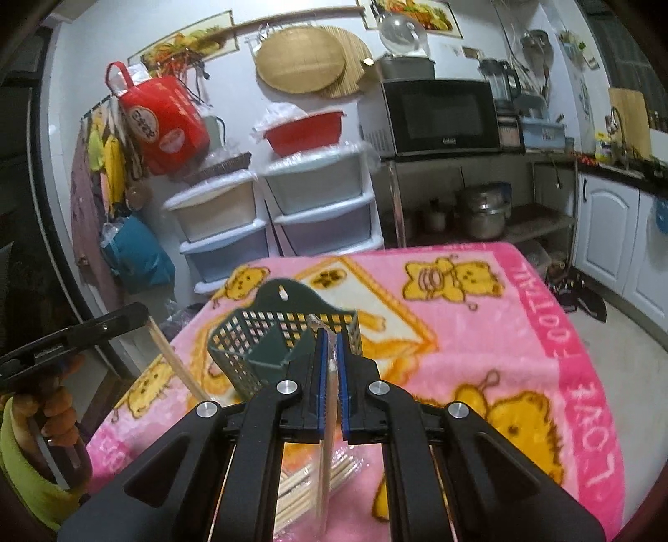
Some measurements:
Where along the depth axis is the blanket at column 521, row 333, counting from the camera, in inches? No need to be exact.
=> 12 inches
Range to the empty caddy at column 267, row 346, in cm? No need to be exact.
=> 29 centimeters
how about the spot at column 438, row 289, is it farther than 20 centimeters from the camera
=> yes
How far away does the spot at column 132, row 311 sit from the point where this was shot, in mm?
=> 152 millimeters
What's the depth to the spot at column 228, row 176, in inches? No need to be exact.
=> 28 inches
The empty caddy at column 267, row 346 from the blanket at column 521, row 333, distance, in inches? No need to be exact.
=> 15 inches
